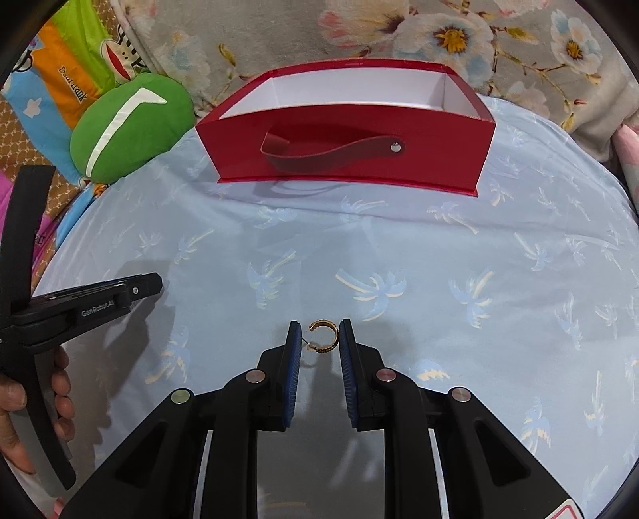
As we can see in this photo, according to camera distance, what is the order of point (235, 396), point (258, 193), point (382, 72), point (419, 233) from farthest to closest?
point (382, 72) > point (258, 193) > point (419, 233) > point (235, 396)

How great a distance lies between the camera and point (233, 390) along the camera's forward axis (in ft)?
0.214

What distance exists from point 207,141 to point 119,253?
0.186m

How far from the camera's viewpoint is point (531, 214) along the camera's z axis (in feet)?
0.663

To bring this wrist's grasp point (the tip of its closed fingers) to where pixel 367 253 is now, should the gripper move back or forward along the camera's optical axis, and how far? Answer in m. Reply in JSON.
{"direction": "forward", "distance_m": 0.066}

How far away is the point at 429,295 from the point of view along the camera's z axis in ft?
0.541

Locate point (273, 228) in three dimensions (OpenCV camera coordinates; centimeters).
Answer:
(-4.4, -3.7, 22.5)

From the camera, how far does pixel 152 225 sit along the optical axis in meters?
0.268

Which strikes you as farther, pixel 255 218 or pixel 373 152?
pixel 255 218

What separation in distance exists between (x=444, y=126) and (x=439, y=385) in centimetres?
20.8

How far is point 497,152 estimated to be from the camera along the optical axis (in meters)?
0.282

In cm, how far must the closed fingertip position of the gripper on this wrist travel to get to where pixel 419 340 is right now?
6.6

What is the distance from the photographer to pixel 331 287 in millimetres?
180

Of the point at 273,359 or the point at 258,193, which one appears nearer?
the point at 273,359

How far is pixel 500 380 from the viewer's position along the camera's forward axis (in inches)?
4.64

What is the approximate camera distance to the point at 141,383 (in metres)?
0.144

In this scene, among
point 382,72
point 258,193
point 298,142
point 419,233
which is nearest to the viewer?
point 419,233

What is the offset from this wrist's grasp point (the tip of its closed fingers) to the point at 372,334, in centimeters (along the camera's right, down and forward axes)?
(3.2, 0.6, 2.5)

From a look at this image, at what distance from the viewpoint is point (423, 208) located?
8.70 inches

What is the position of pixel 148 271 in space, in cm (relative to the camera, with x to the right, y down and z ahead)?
(-18.3, 0.3, 21.7)

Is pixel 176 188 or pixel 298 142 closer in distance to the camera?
pixel 298 142

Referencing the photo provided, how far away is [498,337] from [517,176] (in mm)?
257

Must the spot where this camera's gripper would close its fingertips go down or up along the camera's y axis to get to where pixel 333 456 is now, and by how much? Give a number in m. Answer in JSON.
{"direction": "down", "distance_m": 0.069}

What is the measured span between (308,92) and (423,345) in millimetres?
455

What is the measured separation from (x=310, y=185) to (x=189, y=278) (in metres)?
0.160

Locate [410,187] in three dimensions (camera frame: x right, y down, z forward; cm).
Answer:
(9.5, -8.6, 24.3)

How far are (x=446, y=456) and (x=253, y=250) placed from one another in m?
0.202
